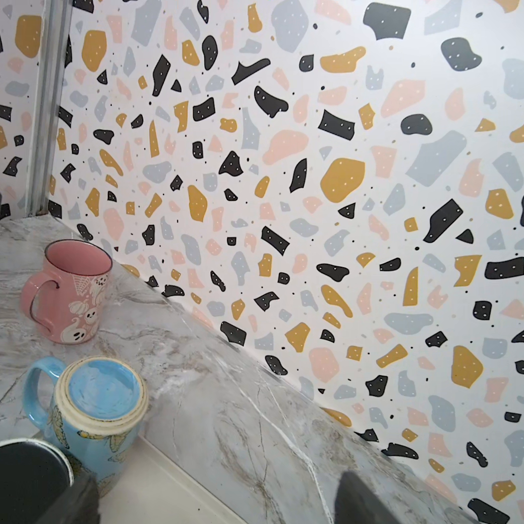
> With y measured upward from the image's bottom edge, is the y of the blue mug seen at (89,424) greater than the y of the pink mug seen at (69,285)?
No
> In a depth map where nearer surfaces are rendered brighter, which of the blue mug seen at (89,424) or the pink mug seen at (69,285) would appear darker?
The pink mug
> Which of the blue mug seen at (89,424) or the pink mug seen at (69,285) could the wrist camera touch with a shorter straight move?
The blue mug
> If the wrist turned the camera toward the blue mug seen at (89,424), would it be turning left or right?
Left
> Starting from the middle of the photo, should the arm slide left or right to avoid the tray seen at (166,523)?
Right
